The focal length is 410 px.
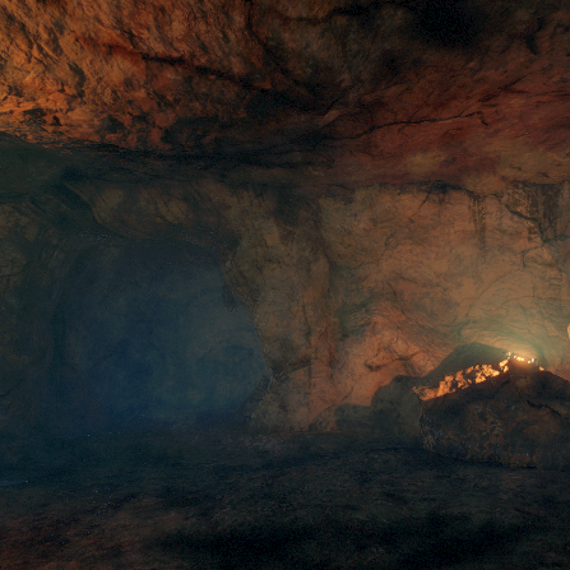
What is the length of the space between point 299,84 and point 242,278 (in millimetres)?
6093

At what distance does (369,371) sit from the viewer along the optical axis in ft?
30.5

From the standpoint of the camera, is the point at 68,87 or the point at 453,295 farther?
the point at 453,295

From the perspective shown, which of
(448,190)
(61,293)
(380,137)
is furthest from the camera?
(61,293)

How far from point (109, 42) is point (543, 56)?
16.5ft

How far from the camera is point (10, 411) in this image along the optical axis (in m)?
8.59

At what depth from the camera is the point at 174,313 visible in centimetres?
1690

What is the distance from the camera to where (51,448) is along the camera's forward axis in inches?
345

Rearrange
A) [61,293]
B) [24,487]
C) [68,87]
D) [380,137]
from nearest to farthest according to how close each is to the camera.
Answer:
[68,87] < [380,137] < [24,487] < [61,293]

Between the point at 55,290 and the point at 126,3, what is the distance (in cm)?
839

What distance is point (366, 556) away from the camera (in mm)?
3530

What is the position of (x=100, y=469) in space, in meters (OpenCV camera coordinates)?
(-3.08, 3.09, 7.74)

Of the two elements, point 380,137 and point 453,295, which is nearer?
point 380,137

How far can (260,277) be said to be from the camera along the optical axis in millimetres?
9701

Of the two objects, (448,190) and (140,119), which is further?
(448,190)

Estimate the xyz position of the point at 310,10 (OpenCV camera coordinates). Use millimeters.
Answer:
(248, -2614, 3640)

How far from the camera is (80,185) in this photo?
337 inches

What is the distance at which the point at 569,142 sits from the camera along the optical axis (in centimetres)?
665

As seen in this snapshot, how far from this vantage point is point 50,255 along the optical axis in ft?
31.8

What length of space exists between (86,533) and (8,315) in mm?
5869

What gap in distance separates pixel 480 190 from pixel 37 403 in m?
10.7

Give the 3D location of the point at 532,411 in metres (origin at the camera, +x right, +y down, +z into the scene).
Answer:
(3.57, 1.80, 5.68)

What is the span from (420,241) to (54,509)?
8162mm
